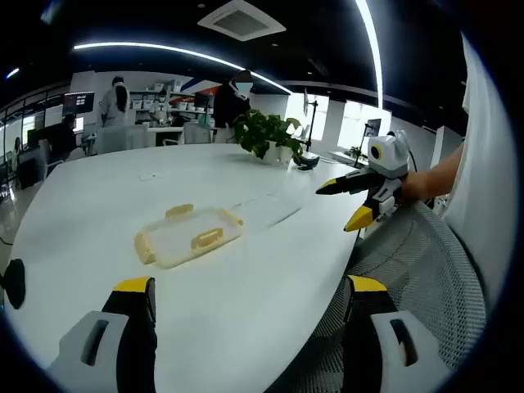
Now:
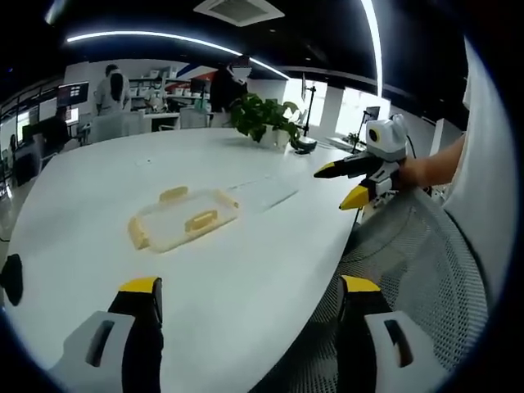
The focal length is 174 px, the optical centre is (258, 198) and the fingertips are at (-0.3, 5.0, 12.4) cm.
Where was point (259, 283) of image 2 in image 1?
[264, 299]
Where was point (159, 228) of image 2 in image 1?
[165, 244]
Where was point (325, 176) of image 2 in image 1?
[327, 193]
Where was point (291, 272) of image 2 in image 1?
[294, 288]
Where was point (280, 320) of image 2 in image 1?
[284, 334]
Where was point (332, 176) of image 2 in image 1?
[334, 192]
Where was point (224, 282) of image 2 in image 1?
[229, 298]
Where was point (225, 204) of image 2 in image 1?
[230, 221]
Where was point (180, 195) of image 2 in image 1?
[185, 212]
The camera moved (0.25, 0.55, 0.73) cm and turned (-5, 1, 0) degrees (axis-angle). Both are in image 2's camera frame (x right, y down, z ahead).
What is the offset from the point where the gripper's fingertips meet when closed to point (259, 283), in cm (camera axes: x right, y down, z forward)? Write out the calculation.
Match in image 1: (264, 299)
Lens distortion: too large to triangulate
Depth by eye ≈ 20.3 cm
Right of the camera ≈ 0.2 cm
Down from the camera ≈ 10.9 cm
From the fingertips = (right, down, depth) - fingertips = (0.2, 10.9, 20.3) - (-0.3, 5.0, 12.4) = (0.5, 5.9, 7.9) cm
Would the fingertips close on that exact spot? no
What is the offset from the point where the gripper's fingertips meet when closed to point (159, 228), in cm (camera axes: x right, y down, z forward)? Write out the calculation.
Match in image 1: (165, 244)
Lens distortion: too large to triangulate
Depth by eye ≈ 24.8 cm
Right of the camera ≈ -16.2 cm
Down from the camera ≈ 4.9 cm
From the fingertips = (right, down, depth) - fingertips = (-16.2, 4.9, 24.8) - (-0.3, 5.0, 12.4) = (-15.9, -0.1, 12.4) cm
Would the fingertips close on that exact spot? no
